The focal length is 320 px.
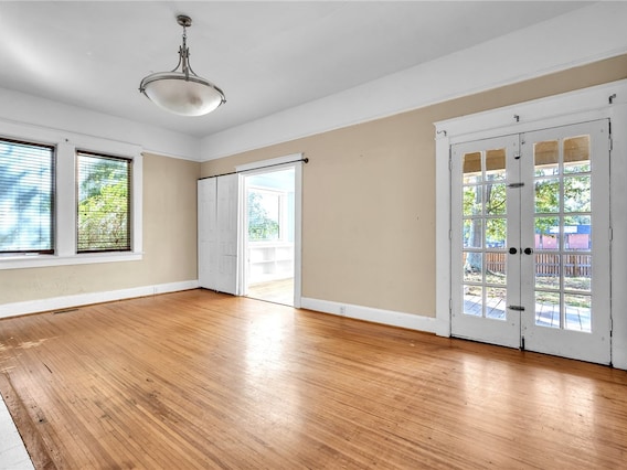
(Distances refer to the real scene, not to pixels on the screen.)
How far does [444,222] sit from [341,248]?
1.46 m

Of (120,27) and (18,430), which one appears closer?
(18,430)

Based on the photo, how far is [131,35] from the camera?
322 cm

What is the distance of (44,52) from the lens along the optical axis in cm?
347

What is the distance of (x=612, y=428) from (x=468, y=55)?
3.50m

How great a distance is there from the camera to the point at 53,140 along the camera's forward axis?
481 centimetres

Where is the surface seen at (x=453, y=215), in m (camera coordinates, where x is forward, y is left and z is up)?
(3.64, -1.57, 0.22)

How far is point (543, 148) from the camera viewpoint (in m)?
3.17

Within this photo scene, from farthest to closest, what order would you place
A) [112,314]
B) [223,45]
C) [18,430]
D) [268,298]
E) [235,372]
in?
[268,298]
[112,314]
[223,45]
[235,372]
[18,430]

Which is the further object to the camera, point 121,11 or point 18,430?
point 121,11

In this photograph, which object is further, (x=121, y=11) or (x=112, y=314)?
(x=112, y=314)

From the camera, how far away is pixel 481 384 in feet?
8.33

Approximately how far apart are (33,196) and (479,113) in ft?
20.0

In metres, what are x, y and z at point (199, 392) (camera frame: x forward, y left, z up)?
(2.40, 0.86, -1.19)

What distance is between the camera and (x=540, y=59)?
3155 millimetres

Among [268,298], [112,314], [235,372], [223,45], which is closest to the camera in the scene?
[235,372]

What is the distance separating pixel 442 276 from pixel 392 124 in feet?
6.50

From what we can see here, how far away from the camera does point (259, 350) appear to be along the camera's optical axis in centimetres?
326

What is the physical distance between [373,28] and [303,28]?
2.30 feet

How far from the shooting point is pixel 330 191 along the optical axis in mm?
4702

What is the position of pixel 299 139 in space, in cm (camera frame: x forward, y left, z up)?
(508, 22, 151)

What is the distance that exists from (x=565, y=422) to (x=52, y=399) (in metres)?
3.47

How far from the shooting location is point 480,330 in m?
3.47
